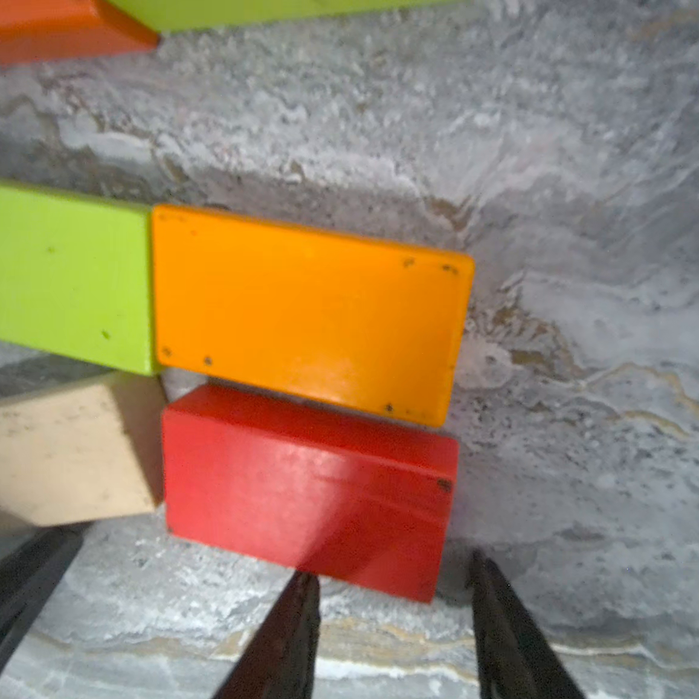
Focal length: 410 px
Input: Horizontal alignment with the red block at x=322, y=492 requires moving which way, left or right?
Output: left
Input: Which vertical adjustment, up or down in the camera picture, aims the jaws straight at the red block at x=322, y=492?
Output: up
